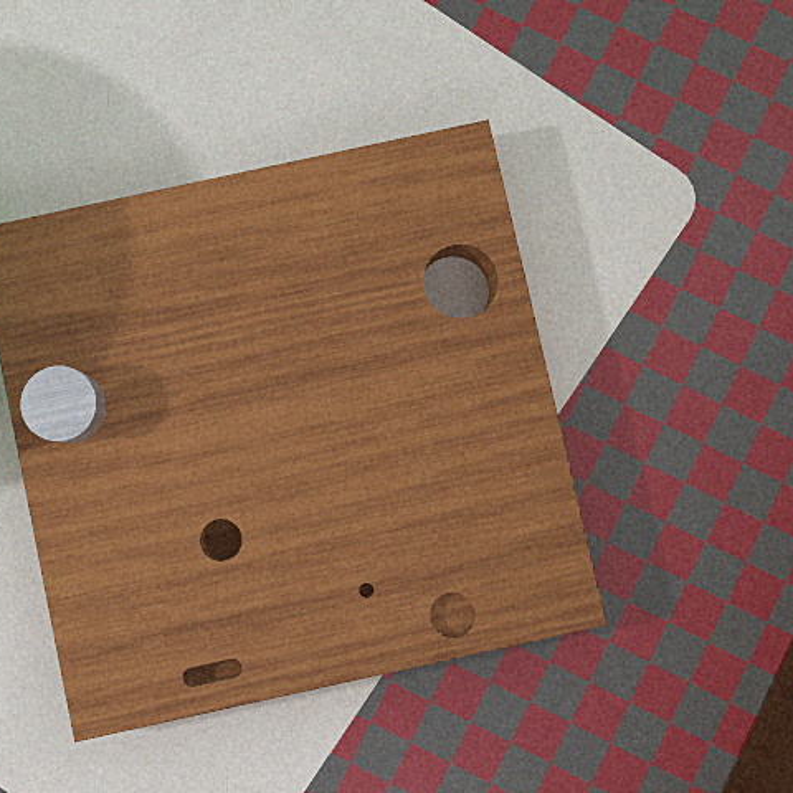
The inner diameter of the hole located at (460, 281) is 0.03 meters.
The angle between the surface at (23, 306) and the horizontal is 0 degrees.
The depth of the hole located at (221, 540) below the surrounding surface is 0.02 meters.
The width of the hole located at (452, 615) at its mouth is 0.02 meters.
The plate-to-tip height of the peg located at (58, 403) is 0.02 meters.
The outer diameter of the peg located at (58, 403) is 0.03 meters.
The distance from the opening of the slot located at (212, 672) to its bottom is 0.01 meters.
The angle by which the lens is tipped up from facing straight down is 6 degrees.
